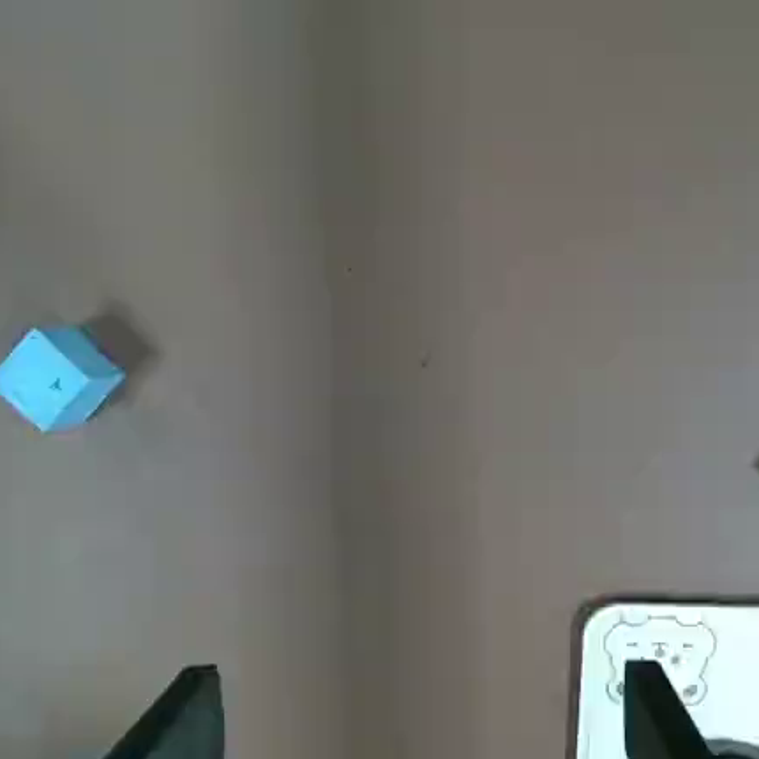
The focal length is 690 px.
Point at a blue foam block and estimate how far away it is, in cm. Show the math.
Location: (55, 378)
Endpoints: (19, 414), (94, 339)
Apparent size = sqrt((94 - 19)^2 + (414 - 339)^2) = 106 px
Physical size ≈ 8.4 cm
Depth = focal length * physical size / apparent size = 690 * 8.4 / 106 = 54.7 cm
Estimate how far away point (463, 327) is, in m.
0.58
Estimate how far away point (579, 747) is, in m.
0.63
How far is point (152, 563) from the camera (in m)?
0.62
